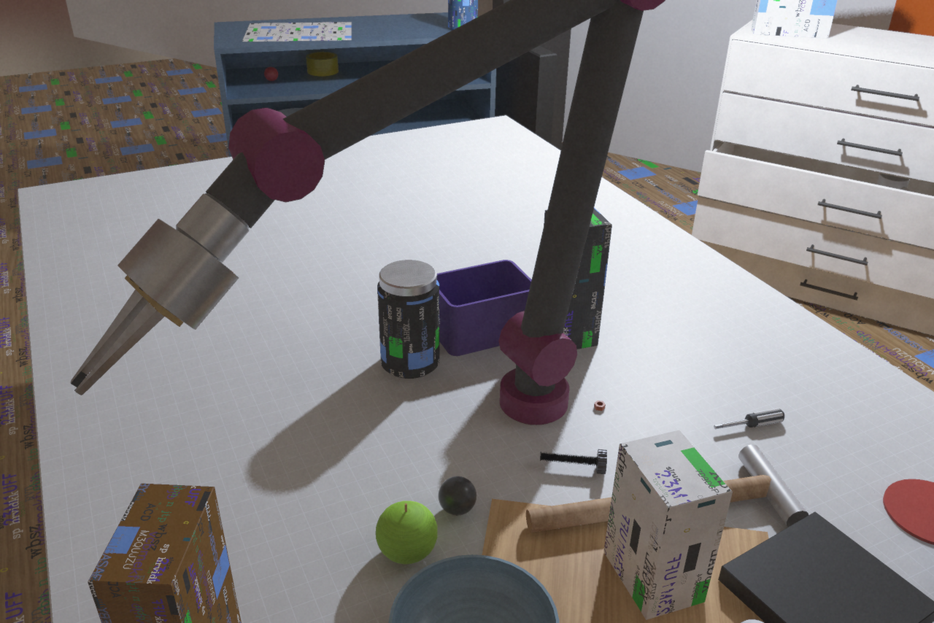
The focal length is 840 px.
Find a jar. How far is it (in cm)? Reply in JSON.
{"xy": [408, 318], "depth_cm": 108.7}
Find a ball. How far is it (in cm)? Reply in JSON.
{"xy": [457, 495], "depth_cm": 90.7}
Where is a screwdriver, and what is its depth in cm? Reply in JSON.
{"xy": [757, 419], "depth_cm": 105.9}
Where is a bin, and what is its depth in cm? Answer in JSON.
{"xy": [483, 315], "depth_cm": 117.5}
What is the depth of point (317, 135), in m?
0.780
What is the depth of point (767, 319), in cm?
128.8
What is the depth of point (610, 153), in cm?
355.0
